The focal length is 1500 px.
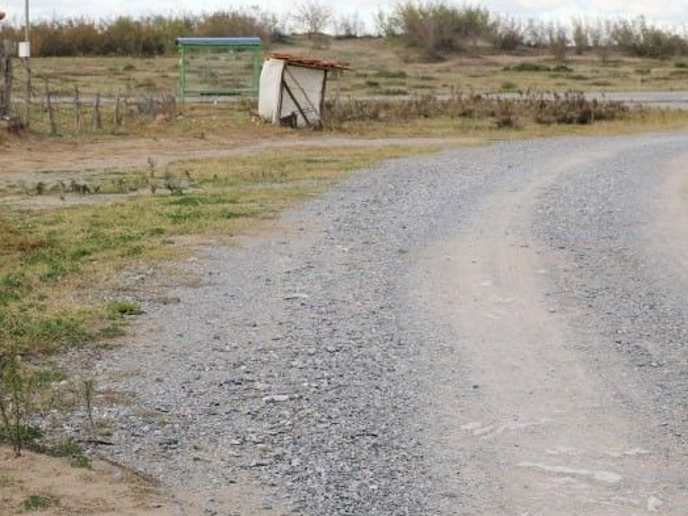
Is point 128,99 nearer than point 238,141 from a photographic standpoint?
No

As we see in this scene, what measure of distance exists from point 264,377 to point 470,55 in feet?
168

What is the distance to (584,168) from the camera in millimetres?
21344

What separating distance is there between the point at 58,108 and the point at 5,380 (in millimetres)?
28150

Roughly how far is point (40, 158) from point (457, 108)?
11919 millimetres

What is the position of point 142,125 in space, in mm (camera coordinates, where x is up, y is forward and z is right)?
(2766, 31071, -4204)

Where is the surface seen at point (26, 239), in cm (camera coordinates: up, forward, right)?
(16, 1313, -280)

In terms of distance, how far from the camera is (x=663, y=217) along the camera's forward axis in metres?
15.8

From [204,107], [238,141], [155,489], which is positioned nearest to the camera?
[155,489]

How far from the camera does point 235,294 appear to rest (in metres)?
10.8

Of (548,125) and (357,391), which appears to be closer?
(357,391)

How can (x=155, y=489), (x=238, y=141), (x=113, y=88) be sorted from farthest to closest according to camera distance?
(x=113, y=88)
(x=238, y=141)
(x=155, y=489)

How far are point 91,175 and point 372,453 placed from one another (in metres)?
15.2

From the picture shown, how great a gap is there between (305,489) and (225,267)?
5.88 meters

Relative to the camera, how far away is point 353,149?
83.9 feet

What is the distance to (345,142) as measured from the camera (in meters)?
27.4

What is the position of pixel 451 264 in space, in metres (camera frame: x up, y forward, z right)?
(-0.05, 12.20, 0.86)

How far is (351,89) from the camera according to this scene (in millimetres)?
45172

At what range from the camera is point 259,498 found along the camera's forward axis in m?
6.09

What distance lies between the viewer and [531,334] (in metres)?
9.50

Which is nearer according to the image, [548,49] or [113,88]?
[113,88]

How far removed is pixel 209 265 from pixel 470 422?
5.03 m

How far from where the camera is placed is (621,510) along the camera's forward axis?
19.8ft
